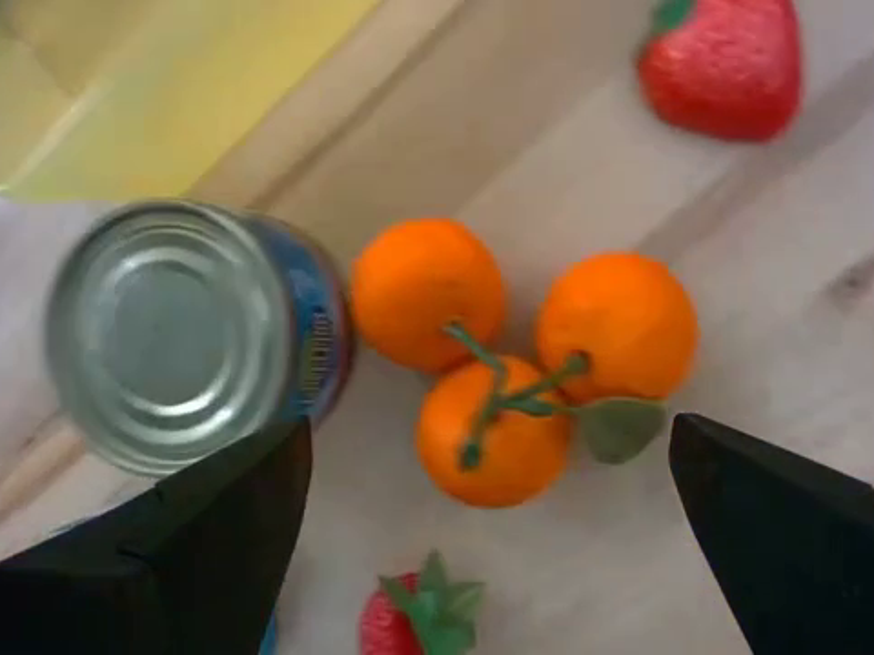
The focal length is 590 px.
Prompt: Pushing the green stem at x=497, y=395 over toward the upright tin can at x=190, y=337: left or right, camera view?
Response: Left.

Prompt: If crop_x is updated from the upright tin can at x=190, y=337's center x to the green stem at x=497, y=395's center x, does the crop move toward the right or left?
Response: Right.

